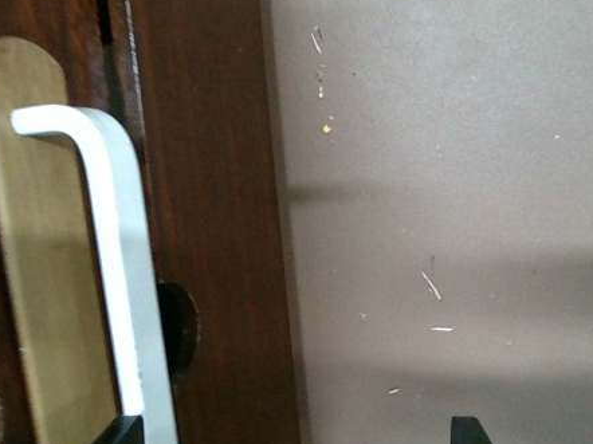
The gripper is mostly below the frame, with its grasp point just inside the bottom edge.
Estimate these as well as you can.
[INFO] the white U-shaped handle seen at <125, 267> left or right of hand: Left
